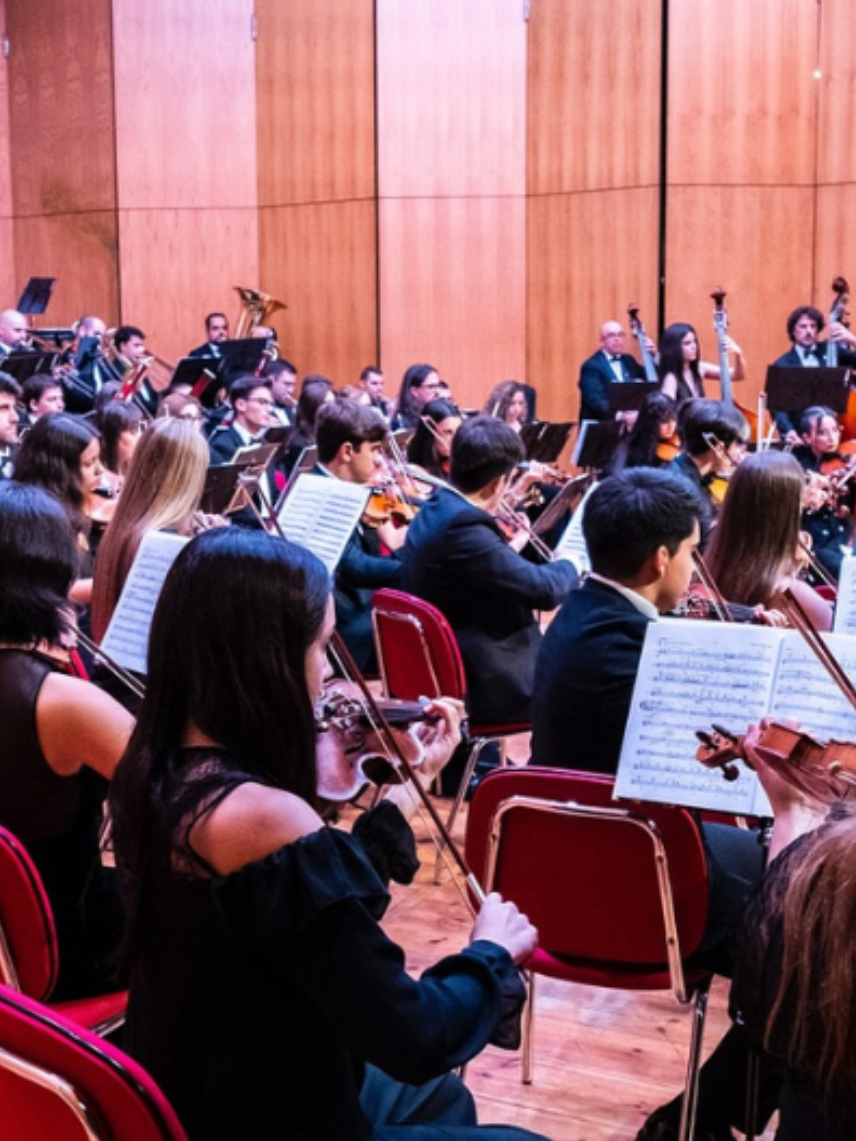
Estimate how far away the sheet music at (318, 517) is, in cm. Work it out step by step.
Endpoints: (368, 487), (326, 573)
Physical size ≈ 26.9 cm
Size in pixels = √((368 − 326)² + (573 − 487)²) = 96 px
Focal length ≈ 1590 px
Distance = focal length × physical size ÷ size in pixels = 1590 × 26.9 ÷ 96 = 445.5 cm
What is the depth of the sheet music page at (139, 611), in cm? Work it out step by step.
Endpoints: (165, 531), (120, 666)
Physical size ≈ 31.9 cm
Size in pixels = √((165 − 120)² + (666 − 531)²) = 142 px
Distance = focal length × physical size ÷ size in pixels = 1590 × 31.9 ÷ 142 = 357.2 cm
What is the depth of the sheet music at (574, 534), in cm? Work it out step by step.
Endpoints: (597, 481), (560, 560)
Physical size ≈ 27.6 cm
Size in pixels = √((597 − 560)² + (560 − 481)²) = 87 px
Distance = focal length × physical size ÷ size in pixels = 1590 × 27.6 ÷ 87 = 504.4 cm
